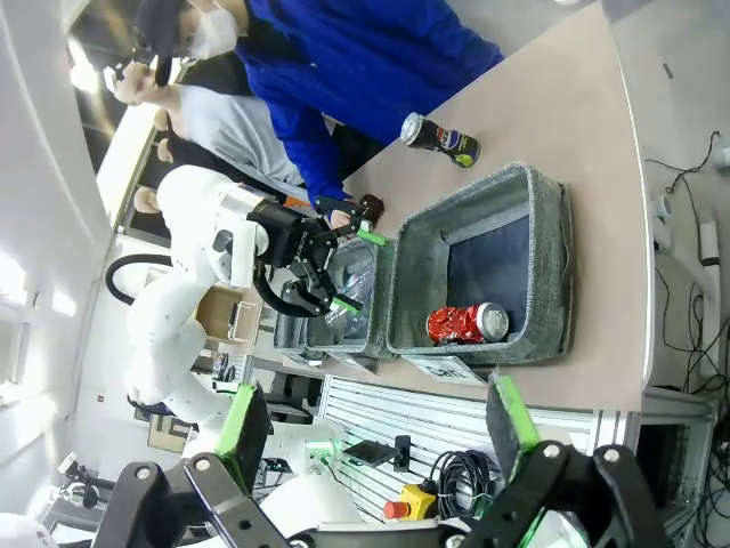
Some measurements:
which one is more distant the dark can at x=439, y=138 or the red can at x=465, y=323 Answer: The dark can.
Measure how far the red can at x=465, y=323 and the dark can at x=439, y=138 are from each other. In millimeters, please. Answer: 314 millimeters.
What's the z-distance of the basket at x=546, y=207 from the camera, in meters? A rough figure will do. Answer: 0.43 meters.
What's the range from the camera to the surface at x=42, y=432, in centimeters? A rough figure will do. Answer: 319 centimeters.
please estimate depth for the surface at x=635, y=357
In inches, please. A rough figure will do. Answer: 14 inches.
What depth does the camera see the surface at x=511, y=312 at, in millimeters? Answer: 523 millimeters.
